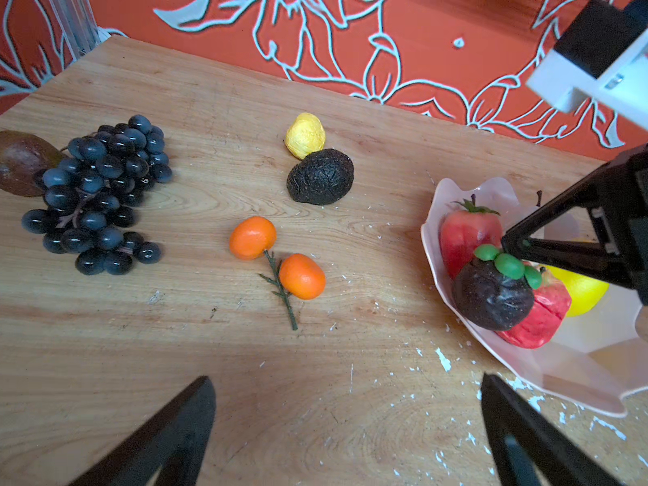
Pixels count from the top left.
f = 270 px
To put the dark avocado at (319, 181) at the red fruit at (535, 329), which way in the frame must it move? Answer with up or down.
down

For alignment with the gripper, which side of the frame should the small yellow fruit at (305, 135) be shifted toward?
right

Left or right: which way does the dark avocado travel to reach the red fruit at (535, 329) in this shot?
right

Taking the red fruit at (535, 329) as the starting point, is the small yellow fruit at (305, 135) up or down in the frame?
up

